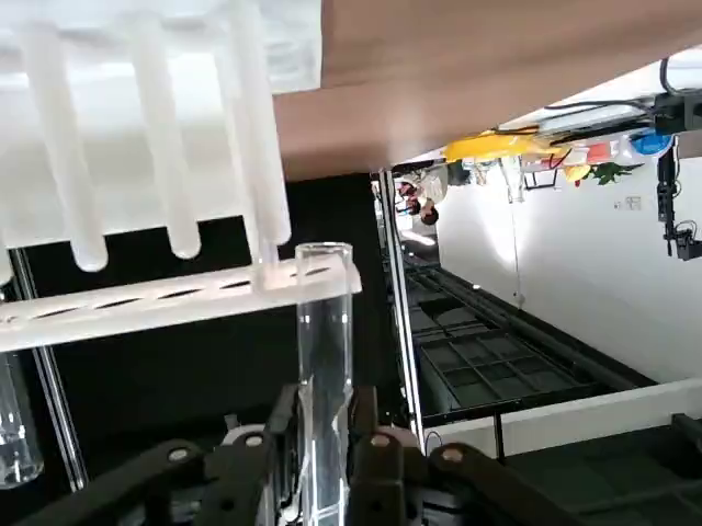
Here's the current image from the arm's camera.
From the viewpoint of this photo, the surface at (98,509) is 8 centimeters away.
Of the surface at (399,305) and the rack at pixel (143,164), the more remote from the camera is the surface at (399,305).
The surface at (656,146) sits 77 centimeters from the camera.
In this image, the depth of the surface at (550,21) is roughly 19 centimeters.
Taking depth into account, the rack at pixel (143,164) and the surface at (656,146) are 90 centimeters apart.
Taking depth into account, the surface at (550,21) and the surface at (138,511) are 23 centimeters apart.
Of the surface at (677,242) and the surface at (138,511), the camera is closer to the surface at (138,511).
